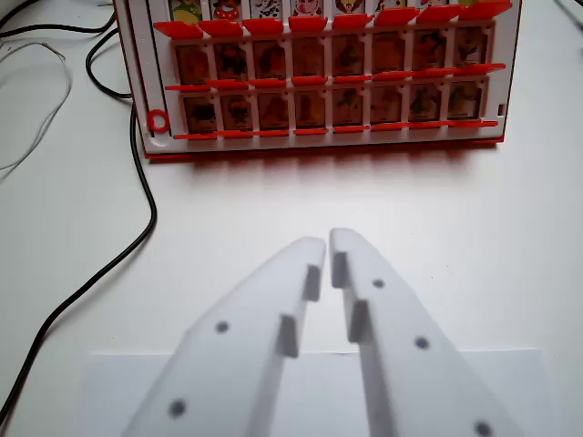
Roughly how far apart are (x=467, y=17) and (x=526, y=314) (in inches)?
8.47

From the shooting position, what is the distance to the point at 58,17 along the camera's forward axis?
0.409m

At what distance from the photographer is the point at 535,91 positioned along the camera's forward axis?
0.299 metres

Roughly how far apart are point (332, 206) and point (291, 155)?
2.47 inches

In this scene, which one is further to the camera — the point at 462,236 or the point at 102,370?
the point at 462,236

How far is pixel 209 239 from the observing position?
0.251 m

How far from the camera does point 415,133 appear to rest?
265mm

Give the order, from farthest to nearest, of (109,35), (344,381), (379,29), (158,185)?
(109,35) → (158,185) → (379,29) → (344,381)

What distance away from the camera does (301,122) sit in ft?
0.893

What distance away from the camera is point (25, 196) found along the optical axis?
0.281 metres

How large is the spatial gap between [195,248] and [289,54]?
0.172m

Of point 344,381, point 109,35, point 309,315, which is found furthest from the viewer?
point 109,35

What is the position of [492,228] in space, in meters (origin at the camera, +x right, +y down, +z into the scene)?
(0.149, 0.014, 0.240)

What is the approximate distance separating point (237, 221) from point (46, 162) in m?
0.198

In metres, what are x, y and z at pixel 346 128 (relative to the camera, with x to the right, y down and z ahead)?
(0.042, -0.065, 0.255)

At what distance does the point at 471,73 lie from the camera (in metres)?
0.245

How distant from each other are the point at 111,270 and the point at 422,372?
0.820 feet

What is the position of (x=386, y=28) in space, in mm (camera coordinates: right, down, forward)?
(70, -138, 241)

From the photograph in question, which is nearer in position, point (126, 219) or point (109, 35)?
point (126, 219)

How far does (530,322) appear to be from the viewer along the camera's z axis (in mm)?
207

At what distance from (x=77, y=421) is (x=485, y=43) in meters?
0.388

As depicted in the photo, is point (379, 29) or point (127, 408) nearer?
point (127, 408)

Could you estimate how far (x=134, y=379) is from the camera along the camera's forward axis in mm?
206
